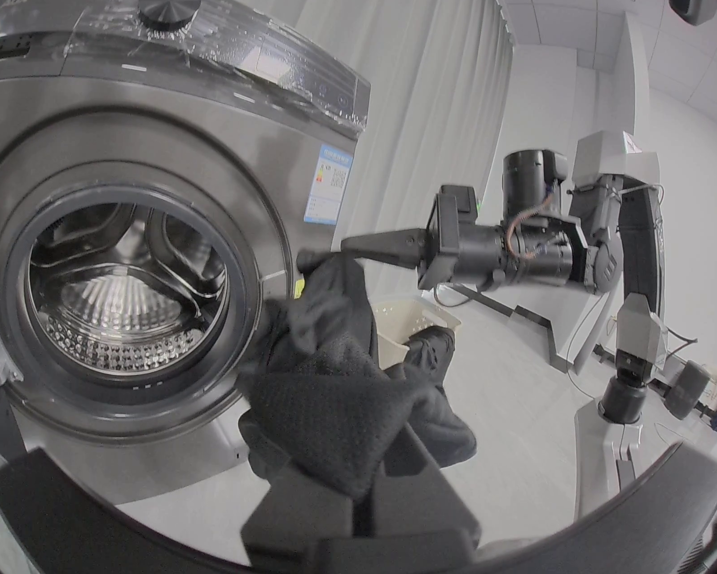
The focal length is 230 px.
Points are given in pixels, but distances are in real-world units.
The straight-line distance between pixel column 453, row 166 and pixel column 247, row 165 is one hundred fifty-seven centimetres.
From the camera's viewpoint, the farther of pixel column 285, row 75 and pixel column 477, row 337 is pixel column 477, row 337.
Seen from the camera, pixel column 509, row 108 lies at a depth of one hundred sixty-one centimetres.
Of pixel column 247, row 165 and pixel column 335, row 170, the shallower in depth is pixel column 247, row 165.
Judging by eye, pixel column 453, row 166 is one hundred forty centimetres from the camera.
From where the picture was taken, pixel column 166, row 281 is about forty-five centimetres away.
